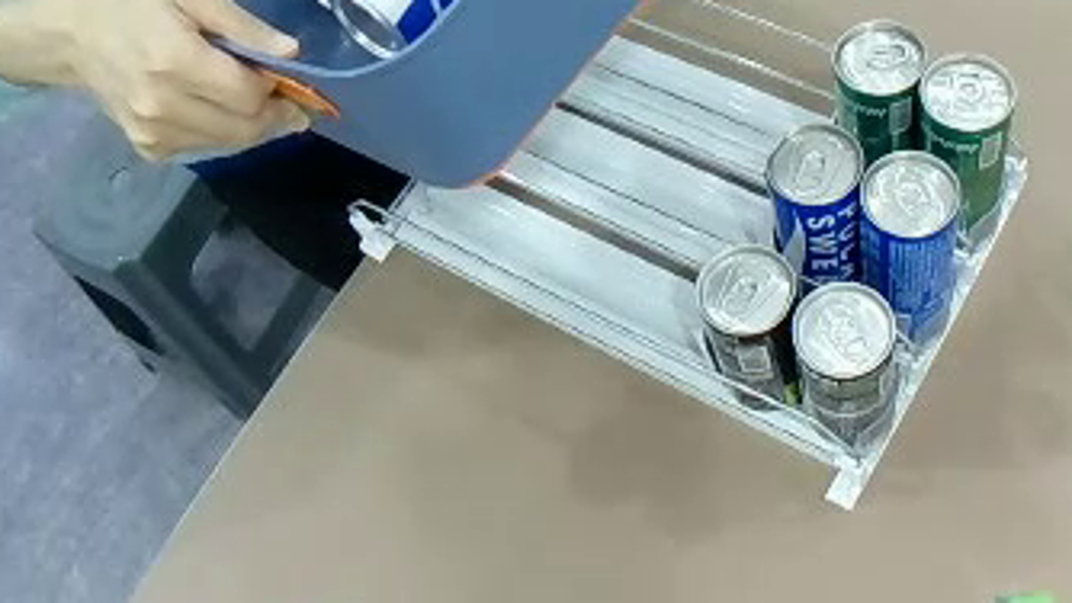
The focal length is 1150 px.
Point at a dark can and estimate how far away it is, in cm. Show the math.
Pixel: (743, 287)
Edge pixels: (708, 325), (788, 323)
Span in the image = sqrt((788 - 708)^2 + (325 - 323)^2) = 80 px
Actual span ≈ 4.0 cm
Depth = focal length * actual span / span in the image = 1150 * 4.0 / 80 = 57.5 cm
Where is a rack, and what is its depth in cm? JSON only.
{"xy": [633, 184], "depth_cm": 77.1}
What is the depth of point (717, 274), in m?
0.595
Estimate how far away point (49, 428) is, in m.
1.784
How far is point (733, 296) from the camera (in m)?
0.587
